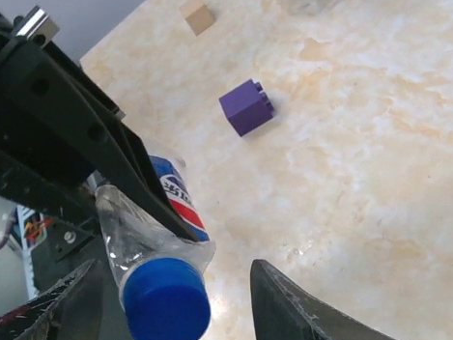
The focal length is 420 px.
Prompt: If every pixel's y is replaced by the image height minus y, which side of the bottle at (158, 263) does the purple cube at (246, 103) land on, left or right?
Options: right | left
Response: right

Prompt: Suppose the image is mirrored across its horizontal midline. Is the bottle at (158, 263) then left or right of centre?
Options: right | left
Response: left

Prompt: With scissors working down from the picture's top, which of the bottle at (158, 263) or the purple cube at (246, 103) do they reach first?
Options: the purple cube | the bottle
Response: the purple cube

